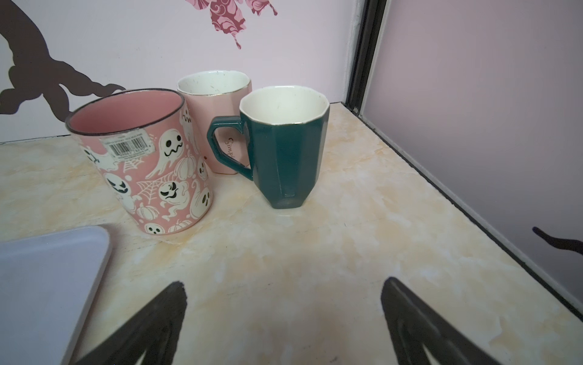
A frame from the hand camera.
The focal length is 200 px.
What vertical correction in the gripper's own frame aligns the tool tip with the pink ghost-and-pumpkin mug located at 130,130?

The gripper should go 0.048 m up.

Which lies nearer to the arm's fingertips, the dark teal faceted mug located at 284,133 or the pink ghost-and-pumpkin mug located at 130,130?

The dark teal faceted mug — that one's closer.

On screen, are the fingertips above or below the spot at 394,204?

In the camera image, the fingertips are below the spot at 394,204.

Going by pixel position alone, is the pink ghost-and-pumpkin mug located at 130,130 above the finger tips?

Yes.

